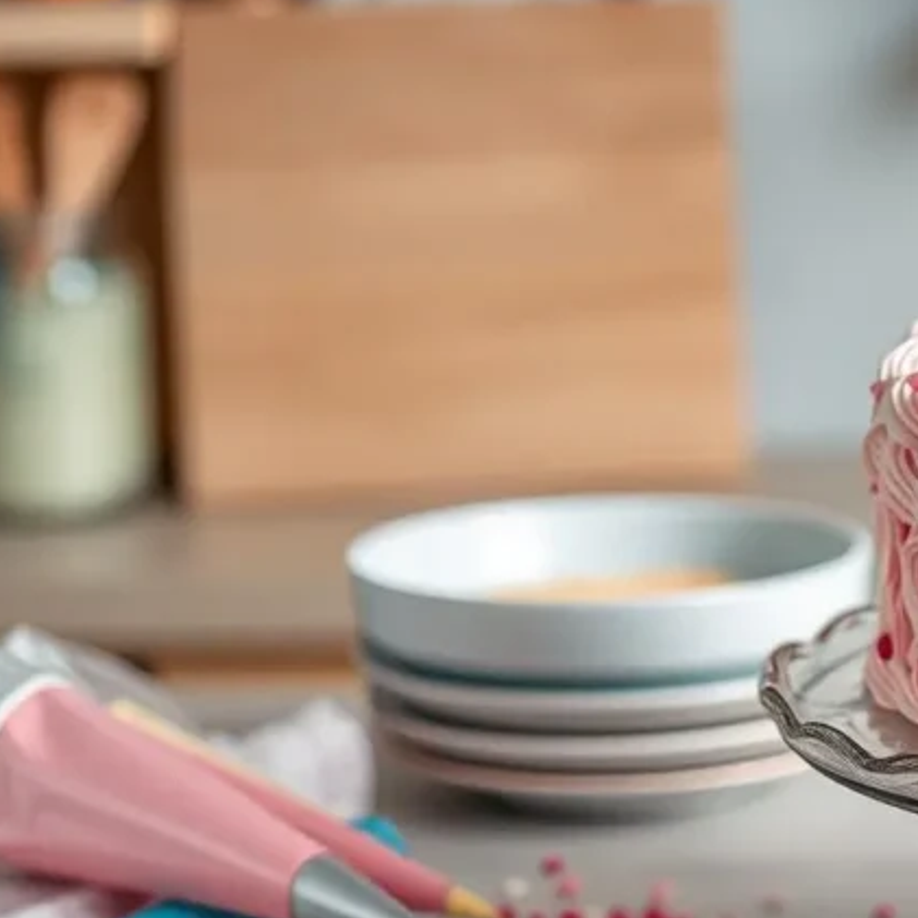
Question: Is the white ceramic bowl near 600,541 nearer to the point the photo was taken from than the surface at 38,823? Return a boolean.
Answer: false

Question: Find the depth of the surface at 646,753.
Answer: 1.54 m

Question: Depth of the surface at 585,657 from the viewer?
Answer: 1.52 m

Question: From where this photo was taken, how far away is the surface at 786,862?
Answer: 1.53 m

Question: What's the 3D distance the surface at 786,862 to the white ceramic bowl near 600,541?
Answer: 0.20 m

